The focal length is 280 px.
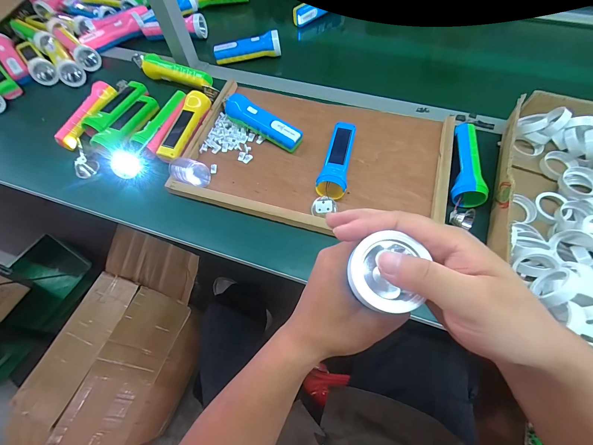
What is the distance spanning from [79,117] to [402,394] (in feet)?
2.538

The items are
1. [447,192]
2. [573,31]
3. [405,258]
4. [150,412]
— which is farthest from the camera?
[573,31]

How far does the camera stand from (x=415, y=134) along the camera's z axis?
53.7 centimetres

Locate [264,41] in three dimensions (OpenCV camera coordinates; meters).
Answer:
(-0.075, -0.429, 0.660)

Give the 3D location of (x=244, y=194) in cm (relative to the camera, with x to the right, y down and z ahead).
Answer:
(-9.3, -5.0, 50.0)

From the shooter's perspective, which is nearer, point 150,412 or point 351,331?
point 351,331

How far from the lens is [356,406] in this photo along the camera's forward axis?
42.7 cm

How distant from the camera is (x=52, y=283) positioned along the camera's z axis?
111.3cm

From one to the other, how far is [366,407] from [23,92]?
99.9 centimetres

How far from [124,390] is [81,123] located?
0.652 metres

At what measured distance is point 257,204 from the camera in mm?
473

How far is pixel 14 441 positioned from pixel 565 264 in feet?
4.141

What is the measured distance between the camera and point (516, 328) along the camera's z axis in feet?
0.495

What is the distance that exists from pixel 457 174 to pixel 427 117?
6.57 inches

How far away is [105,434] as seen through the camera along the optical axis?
684 mm

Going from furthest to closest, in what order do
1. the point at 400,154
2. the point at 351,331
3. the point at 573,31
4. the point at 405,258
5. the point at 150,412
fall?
the point at 573,31
the point at 150,412
the point at 400,154
the point at 351,331
the point at 405,258

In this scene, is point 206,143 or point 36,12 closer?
point 206,143

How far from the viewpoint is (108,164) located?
0.546 metres

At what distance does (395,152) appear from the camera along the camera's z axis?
528 millimetres

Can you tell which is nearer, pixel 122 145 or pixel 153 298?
pixel 122 145

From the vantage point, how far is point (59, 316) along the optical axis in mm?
1037

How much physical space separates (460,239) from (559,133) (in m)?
0.485

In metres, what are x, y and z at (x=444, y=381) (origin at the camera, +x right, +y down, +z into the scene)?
(0.215, 0.230, 0.404)
